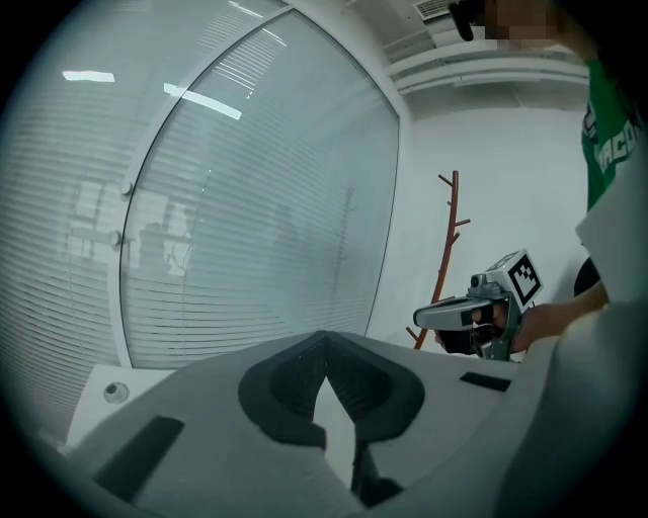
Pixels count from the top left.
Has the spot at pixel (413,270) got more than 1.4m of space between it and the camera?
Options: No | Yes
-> No
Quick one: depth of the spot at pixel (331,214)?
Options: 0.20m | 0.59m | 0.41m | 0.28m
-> 0.59m
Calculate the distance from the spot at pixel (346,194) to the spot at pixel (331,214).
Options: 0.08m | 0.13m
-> 0.13m
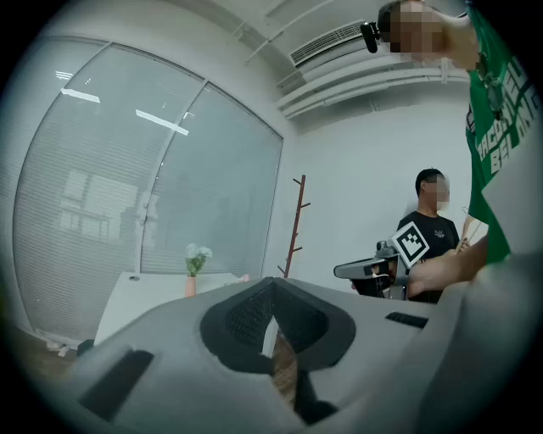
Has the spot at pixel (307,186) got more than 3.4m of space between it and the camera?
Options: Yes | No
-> No
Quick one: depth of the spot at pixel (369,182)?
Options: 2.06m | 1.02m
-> 1.02m
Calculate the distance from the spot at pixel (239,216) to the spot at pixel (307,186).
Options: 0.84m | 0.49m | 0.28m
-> 0.84m
